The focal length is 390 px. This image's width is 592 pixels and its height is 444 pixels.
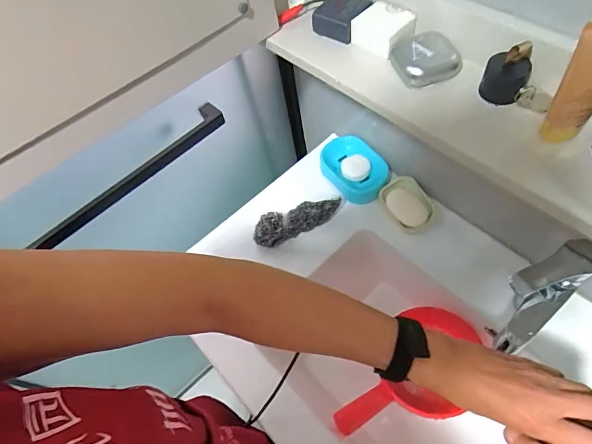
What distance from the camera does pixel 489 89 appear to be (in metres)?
0.442

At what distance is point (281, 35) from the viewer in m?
0.572

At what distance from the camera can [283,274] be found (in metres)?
0.388

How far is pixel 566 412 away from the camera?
1.146ft

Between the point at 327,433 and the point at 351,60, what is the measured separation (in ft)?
1.818

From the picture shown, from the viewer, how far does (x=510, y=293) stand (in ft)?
2.177

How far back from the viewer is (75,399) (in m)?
0.219

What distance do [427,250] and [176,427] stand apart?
567 mm

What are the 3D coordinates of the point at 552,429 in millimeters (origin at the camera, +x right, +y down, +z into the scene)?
(224, 181, 345)

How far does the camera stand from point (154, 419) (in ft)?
0.790

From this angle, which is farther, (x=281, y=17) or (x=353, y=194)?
(x=353, y=194)

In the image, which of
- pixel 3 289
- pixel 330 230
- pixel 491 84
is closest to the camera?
pixel 3 289

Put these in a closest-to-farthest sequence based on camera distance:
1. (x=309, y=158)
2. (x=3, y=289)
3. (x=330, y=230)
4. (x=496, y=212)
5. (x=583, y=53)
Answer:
1. (x=3, y=289)
2. (x=583, y=53)
3. (x=496, y=212)
4. (x=330, y=230)
5. (x=309, y=158)

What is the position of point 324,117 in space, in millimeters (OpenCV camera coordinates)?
(64, -230, 871)

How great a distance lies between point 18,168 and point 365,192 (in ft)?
1.820

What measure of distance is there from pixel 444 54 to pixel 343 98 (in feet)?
1.236

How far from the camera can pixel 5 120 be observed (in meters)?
0.406

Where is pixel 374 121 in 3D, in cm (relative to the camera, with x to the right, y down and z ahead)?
(16.8, -21.6, 84.5)

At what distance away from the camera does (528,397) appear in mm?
359

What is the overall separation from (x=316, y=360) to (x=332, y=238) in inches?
10.44

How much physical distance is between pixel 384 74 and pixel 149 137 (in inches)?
18.68

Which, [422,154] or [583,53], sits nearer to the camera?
[583,53]
